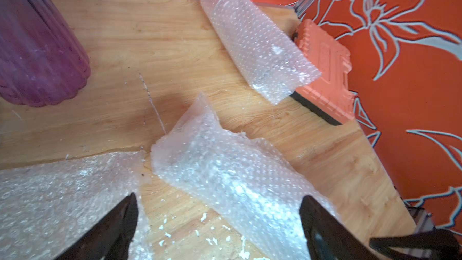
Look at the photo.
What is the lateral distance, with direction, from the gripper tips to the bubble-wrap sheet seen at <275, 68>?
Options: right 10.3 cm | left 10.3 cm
right 10.3 cm

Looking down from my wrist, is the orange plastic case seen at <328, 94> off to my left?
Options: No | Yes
No

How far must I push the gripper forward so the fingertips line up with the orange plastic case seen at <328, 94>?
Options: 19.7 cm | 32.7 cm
32.7 cm

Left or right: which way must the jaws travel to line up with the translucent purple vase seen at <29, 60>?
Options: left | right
left

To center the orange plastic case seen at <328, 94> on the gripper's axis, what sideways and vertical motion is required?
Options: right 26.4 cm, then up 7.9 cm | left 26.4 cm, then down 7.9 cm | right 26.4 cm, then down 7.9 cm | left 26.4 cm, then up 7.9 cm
right 26.4 cm, then down 7.9 cm

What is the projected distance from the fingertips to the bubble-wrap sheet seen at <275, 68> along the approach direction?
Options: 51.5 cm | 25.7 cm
25.7 cm

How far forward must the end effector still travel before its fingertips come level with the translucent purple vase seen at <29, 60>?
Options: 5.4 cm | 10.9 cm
10.9 cm

